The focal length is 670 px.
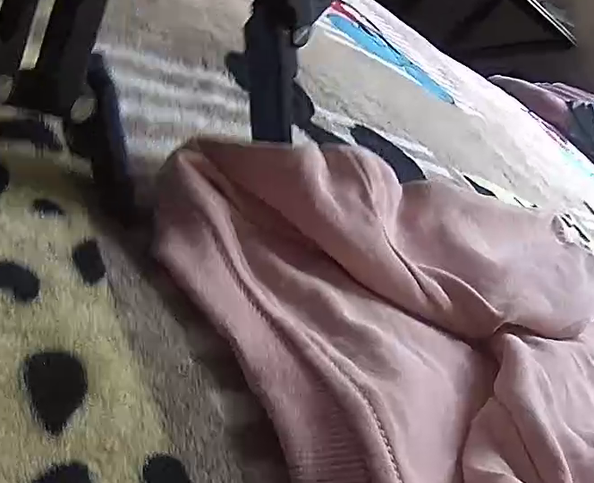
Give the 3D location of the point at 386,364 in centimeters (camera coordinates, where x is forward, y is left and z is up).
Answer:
(20.6, -2.8, -3.9)

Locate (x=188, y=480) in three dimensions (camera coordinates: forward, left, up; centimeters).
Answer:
(14.7, 2.7, -5.4)

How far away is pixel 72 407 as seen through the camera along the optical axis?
145 mm

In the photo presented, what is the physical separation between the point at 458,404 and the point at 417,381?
21 mm

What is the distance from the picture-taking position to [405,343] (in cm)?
22.2

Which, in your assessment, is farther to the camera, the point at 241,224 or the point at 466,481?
the point at 241,224

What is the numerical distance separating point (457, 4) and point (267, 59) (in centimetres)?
217.9

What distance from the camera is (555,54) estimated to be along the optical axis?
1.956 m

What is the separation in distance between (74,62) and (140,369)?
0.087m

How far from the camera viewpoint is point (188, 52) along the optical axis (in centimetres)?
33.9

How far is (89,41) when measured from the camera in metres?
0.178

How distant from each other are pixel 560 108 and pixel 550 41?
2.123 ft

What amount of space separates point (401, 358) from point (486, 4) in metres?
2.174

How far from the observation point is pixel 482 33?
212.5 centimetres

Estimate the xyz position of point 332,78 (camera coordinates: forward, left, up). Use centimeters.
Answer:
(47.3, -2.2, 11.8)

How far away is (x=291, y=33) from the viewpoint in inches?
8.95

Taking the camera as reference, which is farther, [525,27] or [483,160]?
[525,27]

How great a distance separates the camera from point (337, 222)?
22.5cm

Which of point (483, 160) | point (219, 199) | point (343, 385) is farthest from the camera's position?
point (483, 160)

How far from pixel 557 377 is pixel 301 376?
133mm

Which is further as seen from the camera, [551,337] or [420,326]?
[551,337]

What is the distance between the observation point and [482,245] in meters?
0.293

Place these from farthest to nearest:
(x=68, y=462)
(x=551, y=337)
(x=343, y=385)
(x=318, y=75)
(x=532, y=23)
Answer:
(x=532, y=23) > (x=318, y=75) > (x=551, y=337) > (x=343, y=385) > (x=68, y=462)
